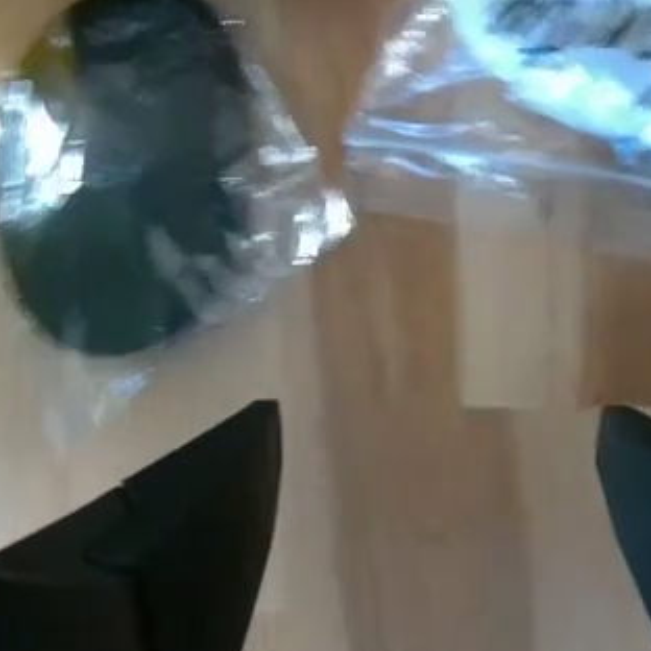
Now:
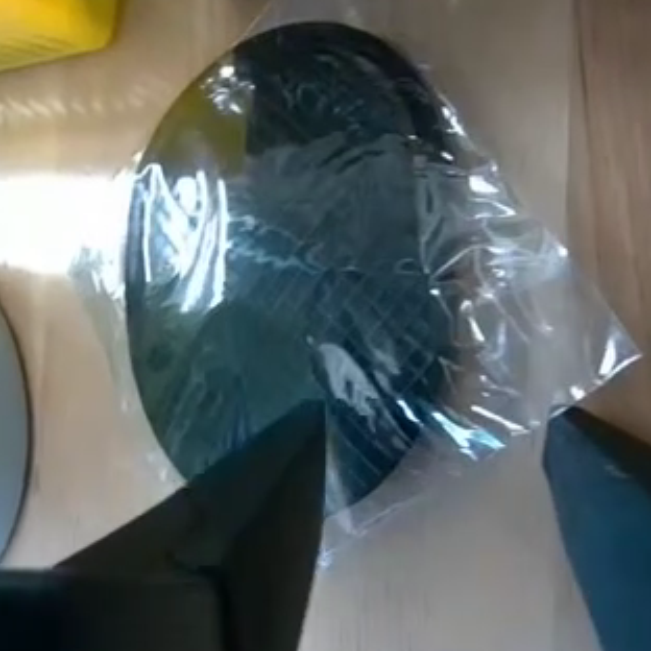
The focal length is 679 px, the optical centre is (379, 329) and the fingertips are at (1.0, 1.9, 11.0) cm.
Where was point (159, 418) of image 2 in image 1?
[25, 282]
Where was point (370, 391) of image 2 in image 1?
[176, 257]
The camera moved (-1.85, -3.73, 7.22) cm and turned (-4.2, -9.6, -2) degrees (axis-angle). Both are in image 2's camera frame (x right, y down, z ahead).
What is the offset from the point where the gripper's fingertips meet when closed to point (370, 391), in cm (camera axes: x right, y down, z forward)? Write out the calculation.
Same point in image 1: (176, 257)
Lens distortion: small
With the camera's turn undone = (176, 257) rotated by (4.2, 9.6, 2) degrees = (297, 205)
Disparity in y = 205 − 391 = -186 px
Pixels from centre = 205 − 329 = -124 px
Depth = (focal length × move down − pixels from centre × move ahead) / disparity = (679 × (-3.73) − (-124) × 7.22) / (-186) = (-2532.67 − (-895.28)) / (-186) = -1637.39 / (-186) = 8.8 cm
Right of the camera = (x − centre x) × depth / focal length = (370 − 379) × 8.8 / 679 = -0.1 cm
Down from the camera = (y − centre y) × depth / focal length = (391 − 329) × 8.8 / 679 = 0.8 cm
Offset = (right, down, depth) − fingertips = (-0.1, 0.8, 8.8) − (1.0, 1.9, 11.0) = (-1.1, -1.1, -2.2) cm
Would the fingertips close on that exact spot? maybe
